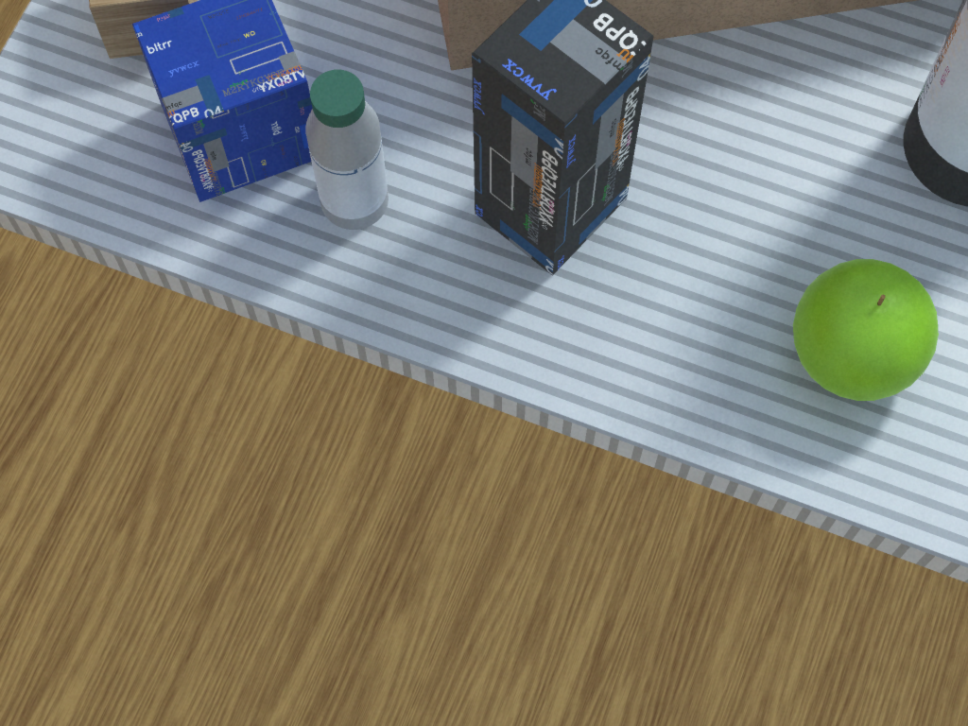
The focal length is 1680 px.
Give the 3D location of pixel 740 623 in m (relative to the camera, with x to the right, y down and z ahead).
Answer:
(0.274, 0.278, 1.786)

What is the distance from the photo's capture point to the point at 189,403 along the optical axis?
1.880 meters

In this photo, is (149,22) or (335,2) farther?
(335,2)

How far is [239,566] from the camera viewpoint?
1811mm

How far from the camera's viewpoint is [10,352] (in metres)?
1.903

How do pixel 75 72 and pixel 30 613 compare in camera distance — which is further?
pixel 30 613

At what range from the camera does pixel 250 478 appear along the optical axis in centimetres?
184.7

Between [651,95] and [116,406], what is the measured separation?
3.200ft

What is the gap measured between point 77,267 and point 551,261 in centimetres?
105.6

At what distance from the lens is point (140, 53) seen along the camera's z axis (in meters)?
1.094

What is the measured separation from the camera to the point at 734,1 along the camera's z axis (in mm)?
1072

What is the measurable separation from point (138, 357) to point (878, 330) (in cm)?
113.7

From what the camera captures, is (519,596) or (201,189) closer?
(201,189)

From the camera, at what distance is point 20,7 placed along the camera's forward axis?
6.795 feet

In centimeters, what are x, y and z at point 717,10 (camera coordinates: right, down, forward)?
(15.0, -22.7, 107.9)

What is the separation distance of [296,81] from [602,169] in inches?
7.33

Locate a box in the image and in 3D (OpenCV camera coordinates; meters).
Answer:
[557,123], at (0.038, -0.124, 0.867)

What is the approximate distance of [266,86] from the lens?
97.8 centimetres
